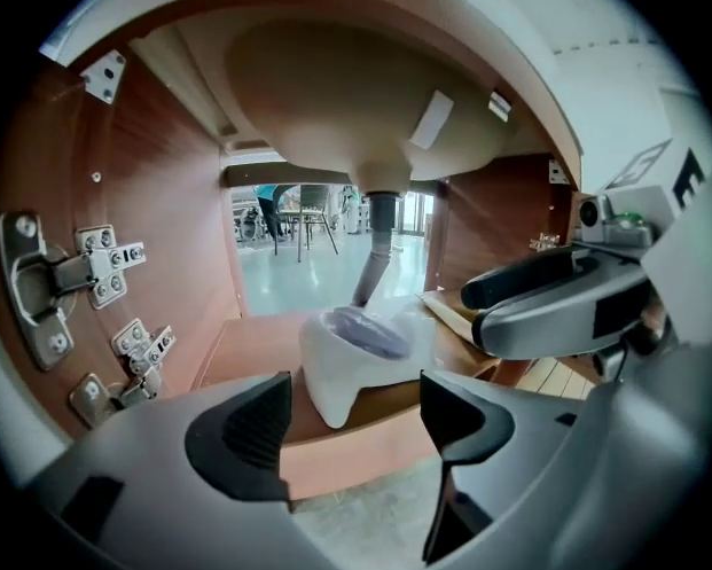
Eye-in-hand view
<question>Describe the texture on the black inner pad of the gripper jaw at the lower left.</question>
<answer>Fine ridges</answer>
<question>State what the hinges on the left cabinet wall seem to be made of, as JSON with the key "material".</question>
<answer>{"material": "metal"}</answer>
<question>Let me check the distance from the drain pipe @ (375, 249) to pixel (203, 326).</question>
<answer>Approximately 0.269 m.</answer>
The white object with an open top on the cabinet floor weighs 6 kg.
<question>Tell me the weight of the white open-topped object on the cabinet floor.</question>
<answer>The white open-topped object weighs 6 kg.</answer>
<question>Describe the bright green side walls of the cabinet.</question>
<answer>The cabinet's side walls are reddish-brown, not bright green.</answer>
